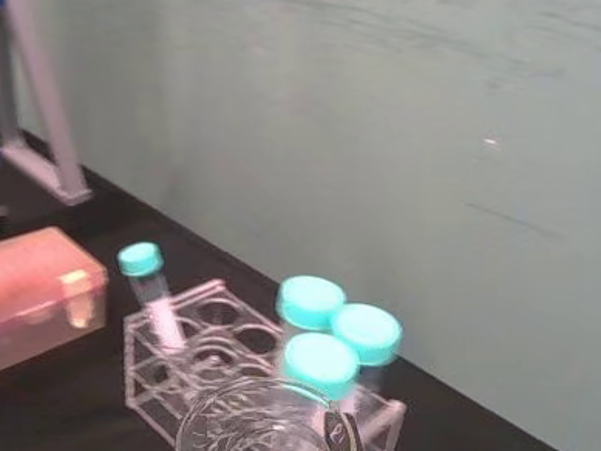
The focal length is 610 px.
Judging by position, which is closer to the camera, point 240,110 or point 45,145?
point 45,145

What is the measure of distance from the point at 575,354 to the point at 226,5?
72.4 cm

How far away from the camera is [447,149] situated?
81.4 centimetres

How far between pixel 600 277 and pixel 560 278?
46 mm

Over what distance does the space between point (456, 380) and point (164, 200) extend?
27.62 inches

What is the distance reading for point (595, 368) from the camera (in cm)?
78.0

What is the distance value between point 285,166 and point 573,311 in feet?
1.575

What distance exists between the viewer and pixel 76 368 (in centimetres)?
42.4

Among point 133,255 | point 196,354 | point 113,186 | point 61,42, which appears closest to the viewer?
point 133,255

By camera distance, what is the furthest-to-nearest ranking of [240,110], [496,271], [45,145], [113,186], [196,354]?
[240,110], [496,271], [45,145], [113,186], [196,354]

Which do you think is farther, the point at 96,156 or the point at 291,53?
the point at 96,156

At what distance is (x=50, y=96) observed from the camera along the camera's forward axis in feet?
1.971

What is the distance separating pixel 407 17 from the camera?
792mm

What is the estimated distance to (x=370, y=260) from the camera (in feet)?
3.155

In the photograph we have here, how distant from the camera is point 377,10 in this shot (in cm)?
81.5

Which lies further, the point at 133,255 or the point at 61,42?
the point at 61,42

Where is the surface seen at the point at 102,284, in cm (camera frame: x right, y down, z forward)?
(-15.1, 4.5, 45.1)

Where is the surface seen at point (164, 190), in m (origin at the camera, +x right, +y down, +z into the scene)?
(-0.292, -0.075, 1.284)

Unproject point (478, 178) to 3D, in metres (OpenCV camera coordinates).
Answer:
(0.223, -0.060, 0.798)

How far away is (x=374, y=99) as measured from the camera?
861 millimetres

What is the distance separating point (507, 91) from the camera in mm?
740

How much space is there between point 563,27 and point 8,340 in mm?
627

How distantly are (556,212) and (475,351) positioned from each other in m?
0.247
